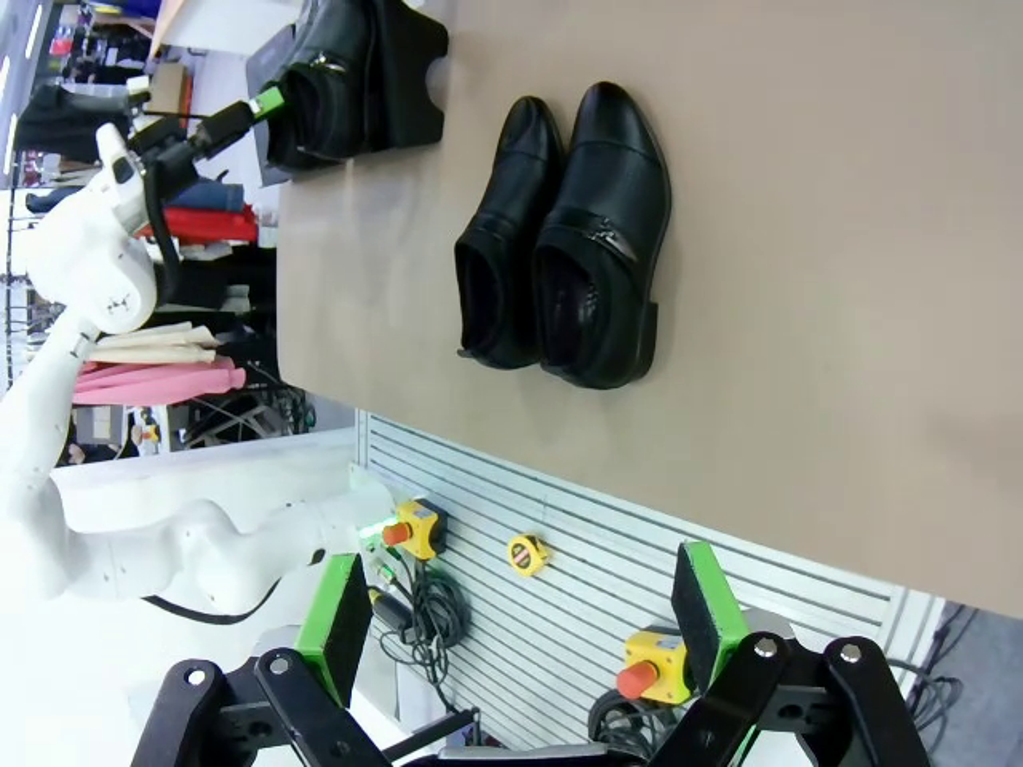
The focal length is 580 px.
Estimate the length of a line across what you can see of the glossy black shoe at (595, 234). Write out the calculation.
Real span ≈ 9.8 cm
Edges: (543, 229), (660, 242)
Apparent span = √((660 − 543)² + (242 − 229)²) = 118 px
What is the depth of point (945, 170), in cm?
30.2
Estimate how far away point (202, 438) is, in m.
3.349
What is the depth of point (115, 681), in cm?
144.7
